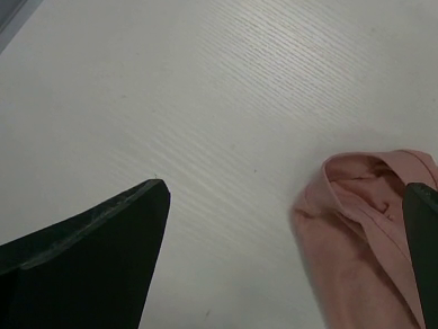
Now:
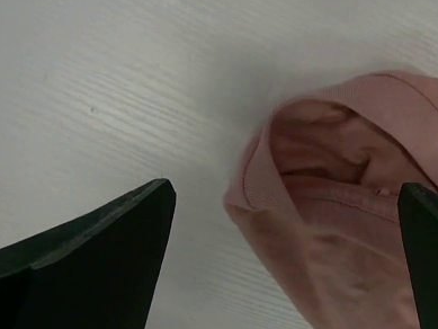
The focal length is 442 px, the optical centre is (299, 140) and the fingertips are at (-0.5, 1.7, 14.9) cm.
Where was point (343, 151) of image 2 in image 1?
[373, 199]
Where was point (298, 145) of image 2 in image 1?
[346, 192]
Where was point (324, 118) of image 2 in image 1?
[363, 177]
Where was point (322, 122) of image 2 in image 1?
[362, 179]
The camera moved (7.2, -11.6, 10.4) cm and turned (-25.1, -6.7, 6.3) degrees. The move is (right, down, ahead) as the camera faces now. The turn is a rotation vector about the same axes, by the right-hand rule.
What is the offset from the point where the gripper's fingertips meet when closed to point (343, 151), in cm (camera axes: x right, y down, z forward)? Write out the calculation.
Match in image 1: (373, 199)
Lens distortion: small
With the camera's turn undone = (373, 199) rotated by (25.1, 6.7, -6.3) degrees = (428, -13)
Disparity in y = -13 - 151 = -164 px
Pixels from centre = -13 - 140 = -153 px
Depth = (focal length * move down - pixels from centre * move ahead) / disparity = (442 * (-11.6) - (-153) * 10.4) / (-164) = (-5127.2 - (-1591.2)) / (-164) = -3536 / (-164) = 21.6 cm
Right of the camera = (x - centre x) * depth / focal length = (343 - 299) * 21.6 / 442 = 2.2 cm
Down from the camera = (y - centre y) * depth / focal length = (151 - 140) * 21.6 / 442 = 0.5 cm
From the fingertips = (right, down, depth) - fingertips = (2.2, 0.5, 21.6) - (-0.5, 1.7, 14.9) = (2.7, -1.2, 6.7) cm
Would the fingertips close on that exact spot? no
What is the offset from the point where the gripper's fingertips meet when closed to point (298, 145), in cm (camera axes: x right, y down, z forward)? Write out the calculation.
Match in image 1: (346, 192)
Lens distortion: small
With the camera's turn undone = (346, 192) rotated by (25.1, 6.7, -6.3) degrees = (398, -17)
Disparity in y = -17 - 145 = -162 px
Pixels from centre = -17 - 140 = -157 px
Depth = (focal length * move down - pixels from centre * move ahead) / disparity = (442 * (-11.6) - (-157) * 10.4) / (-162) = (-5127.2 - (-1632.8)) / (-162) = -3494.4 / (-162) = 21.6 cm
Right of the camera = (x - centre x) * depth / focal length = (298 - 299) * 21.6 / 442 = 0.0 cm
Down from the camera = (y - centre y) * depth / focal length = (145 - 140) * 21.6 / 442 = 0.2 cm
From the fingertips = (right, down, depth) - fingertips = (0.0, 0.2, 21.6) - (-0.5, 1.7, 14.9) = (0.5, -1.5, 6.7) cm
Would the fingertips close on that exact spot? no
